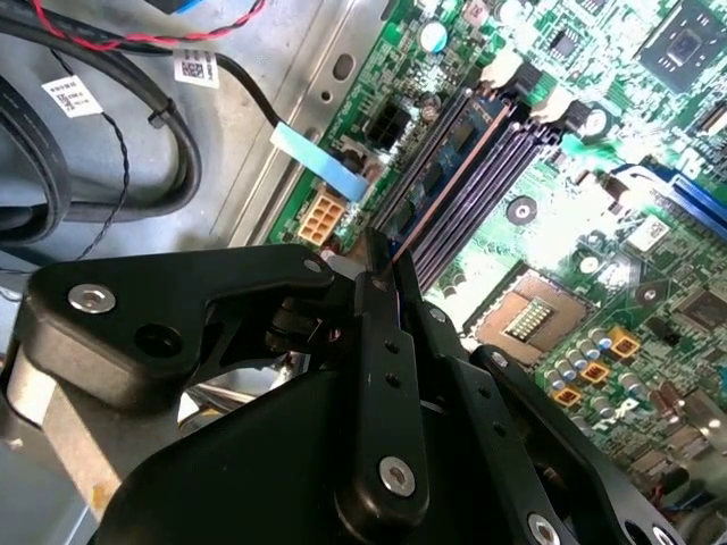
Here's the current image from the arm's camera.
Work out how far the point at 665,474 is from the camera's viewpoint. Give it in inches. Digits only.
9.2
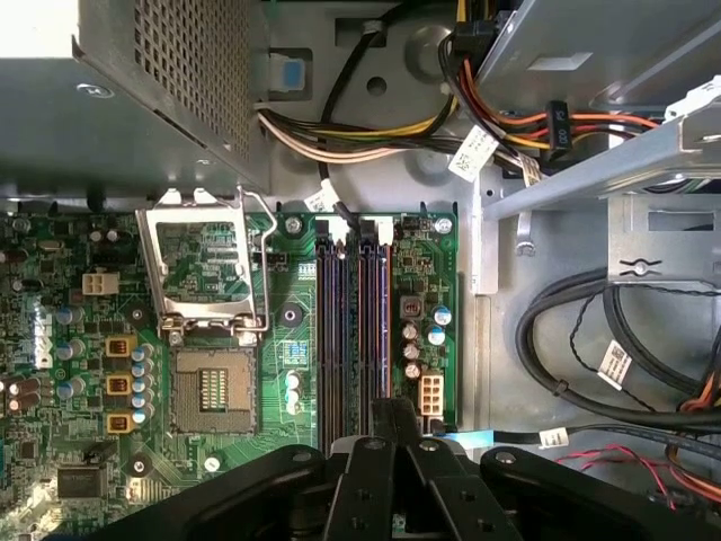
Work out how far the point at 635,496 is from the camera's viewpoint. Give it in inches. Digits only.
3.4
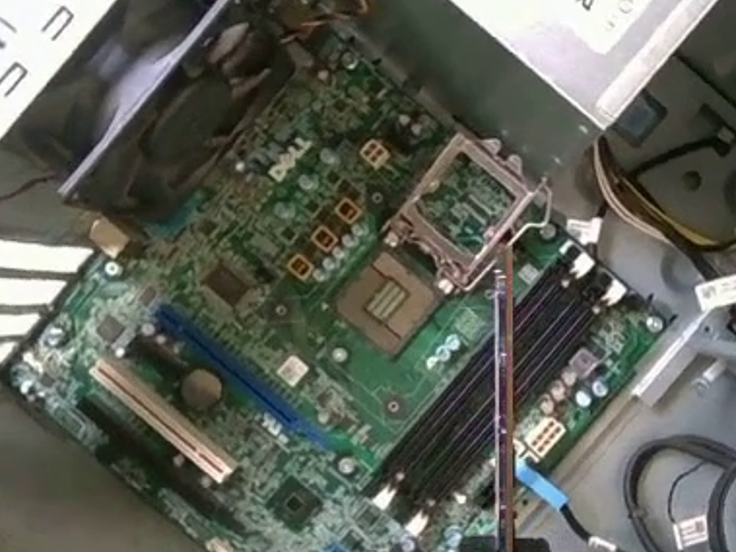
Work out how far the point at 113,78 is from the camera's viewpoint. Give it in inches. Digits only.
10.3
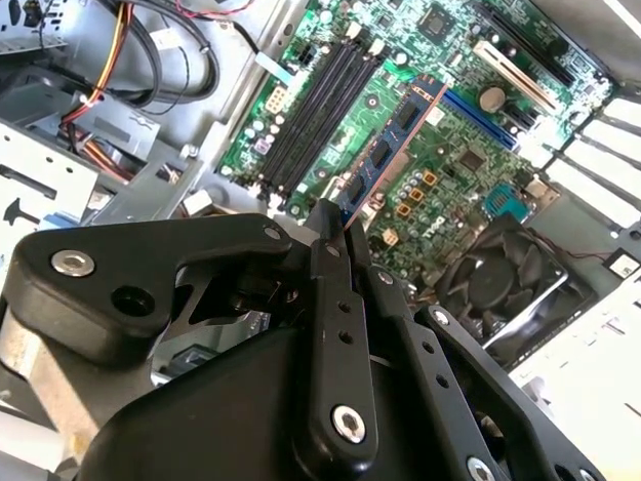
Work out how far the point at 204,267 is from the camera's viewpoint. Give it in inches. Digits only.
3.5
